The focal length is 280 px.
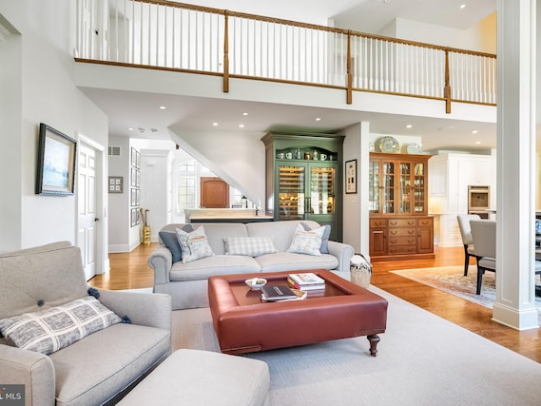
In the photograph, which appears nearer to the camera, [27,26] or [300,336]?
[300,336]

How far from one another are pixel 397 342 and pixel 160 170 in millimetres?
7176

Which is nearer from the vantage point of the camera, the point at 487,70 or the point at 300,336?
the point at 300,336

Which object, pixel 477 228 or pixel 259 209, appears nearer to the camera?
pixel 477 228

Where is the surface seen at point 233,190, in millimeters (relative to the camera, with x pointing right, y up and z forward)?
(-1322, 436, 9875)

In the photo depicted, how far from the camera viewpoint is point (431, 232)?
581 cm

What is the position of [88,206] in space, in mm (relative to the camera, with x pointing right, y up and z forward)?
(-2657, -56, 4028)

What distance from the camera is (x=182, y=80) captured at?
11.8 ft

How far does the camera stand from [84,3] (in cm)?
364

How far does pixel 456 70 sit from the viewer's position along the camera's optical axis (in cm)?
535

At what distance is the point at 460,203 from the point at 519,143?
519cm

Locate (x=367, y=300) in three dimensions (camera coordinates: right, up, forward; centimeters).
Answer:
(67, -68, 198)

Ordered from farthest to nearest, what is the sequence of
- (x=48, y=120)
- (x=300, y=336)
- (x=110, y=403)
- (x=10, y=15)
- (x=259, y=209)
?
(x=259, y=209) > (x=48, y=120) > (x=10, y=15) > (x=300, y=336) > (x=110, y=403)

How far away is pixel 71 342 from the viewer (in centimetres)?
135

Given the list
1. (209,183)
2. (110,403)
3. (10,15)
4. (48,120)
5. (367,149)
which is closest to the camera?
(110,403)

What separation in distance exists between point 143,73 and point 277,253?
282 cm

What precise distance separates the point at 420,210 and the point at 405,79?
8.67 feet

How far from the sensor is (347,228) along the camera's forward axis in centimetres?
552

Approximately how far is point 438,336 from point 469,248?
2.50 meters

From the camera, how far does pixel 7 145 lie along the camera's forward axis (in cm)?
230

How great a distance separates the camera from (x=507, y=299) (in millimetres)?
2657

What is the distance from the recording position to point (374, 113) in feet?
14.9

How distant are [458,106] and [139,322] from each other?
5616mm
